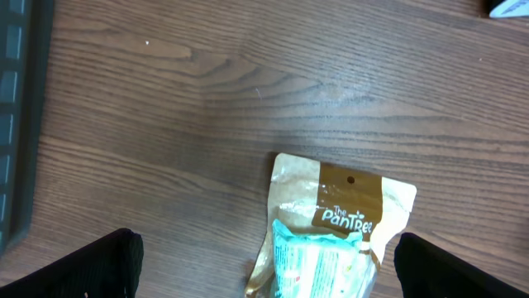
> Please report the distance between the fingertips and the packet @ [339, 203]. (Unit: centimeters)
16.5 cm.
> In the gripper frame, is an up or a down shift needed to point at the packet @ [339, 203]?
Down.
